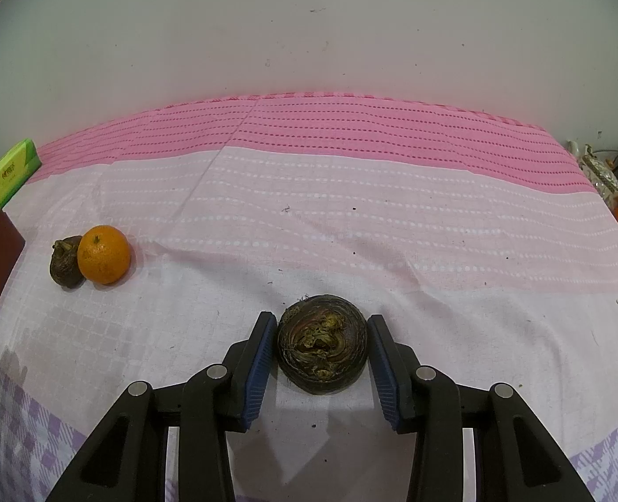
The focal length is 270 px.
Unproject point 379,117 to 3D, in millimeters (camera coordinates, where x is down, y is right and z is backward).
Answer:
(-150, 78, -272)

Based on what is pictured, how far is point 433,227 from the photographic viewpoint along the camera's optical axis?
0.552 ft

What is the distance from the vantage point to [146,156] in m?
0.237

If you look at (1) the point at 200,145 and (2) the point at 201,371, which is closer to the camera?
(2) the point at 201,371

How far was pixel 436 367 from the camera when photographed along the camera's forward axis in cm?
11.0

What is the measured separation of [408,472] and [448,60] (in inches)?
16.07

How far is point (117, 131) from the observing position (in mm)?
297

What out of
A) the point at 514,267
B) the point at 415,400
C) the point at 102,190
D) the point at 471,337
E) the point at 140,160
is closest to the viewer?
the point at 415,400

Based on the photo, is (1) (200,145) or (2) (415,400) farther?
(1) (200,145)

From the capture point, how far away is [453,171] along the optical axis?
8.46 inches

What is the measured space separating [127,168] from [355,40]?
11.81 inches

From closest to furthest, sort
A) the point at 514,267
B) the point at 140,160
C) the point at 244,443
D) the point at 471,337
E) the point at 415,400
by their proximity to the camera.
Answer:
the point at 415,400
the point at 244,443
the point at 471,337
the point at 514,267
the point at 140,160

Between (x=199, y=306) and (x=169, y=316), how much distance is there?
18 mm

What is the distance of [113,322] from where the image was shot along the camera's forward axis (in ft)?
0.403

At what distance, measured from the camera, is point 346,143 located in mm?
235

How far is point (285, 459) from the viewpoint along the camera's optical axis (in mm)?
86

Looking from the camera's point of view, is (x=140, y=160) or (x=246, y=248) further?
(x=140, y=160)

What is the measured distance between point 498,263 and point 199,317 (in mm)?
183

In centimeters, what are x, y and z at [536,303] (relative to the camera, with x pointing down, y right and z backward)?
(3.4, 14.6, -12.7)

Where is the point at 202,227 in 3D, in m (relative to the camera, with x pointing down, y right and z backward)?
(-0.015, -0.069, -0.165)

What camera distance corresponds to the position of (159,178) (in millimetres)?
208

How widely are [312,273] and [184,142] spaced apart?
210 millimetres

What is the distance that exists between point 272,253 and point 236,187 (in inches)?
2.77
